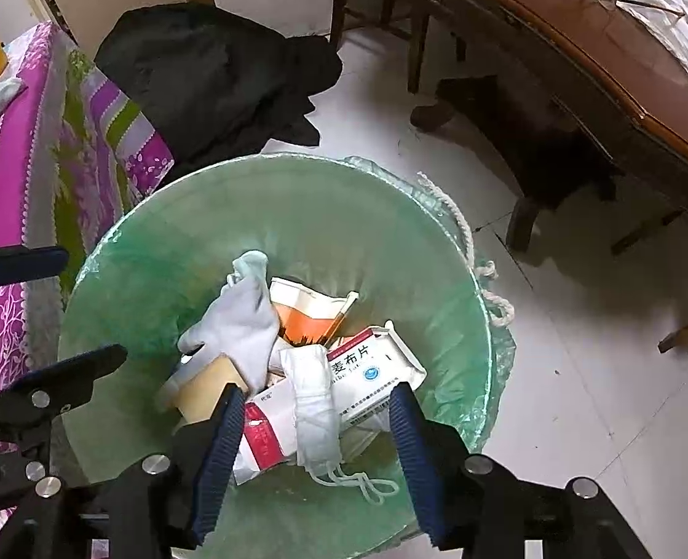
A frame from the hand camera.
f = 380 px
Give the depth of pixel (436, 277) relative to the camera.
23.2 cm
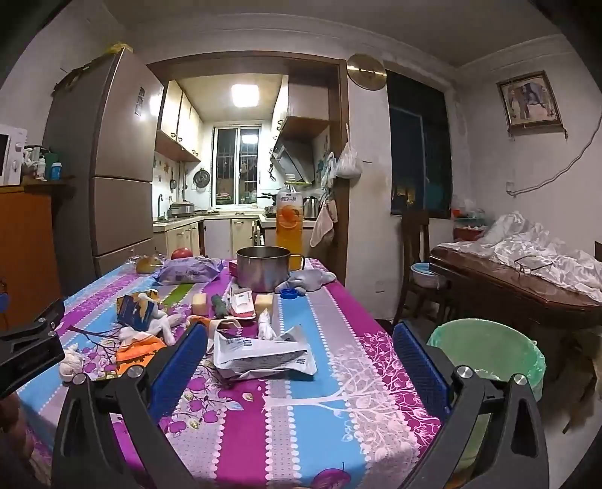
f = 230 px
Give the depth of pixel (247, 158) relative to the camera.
355.7 cm
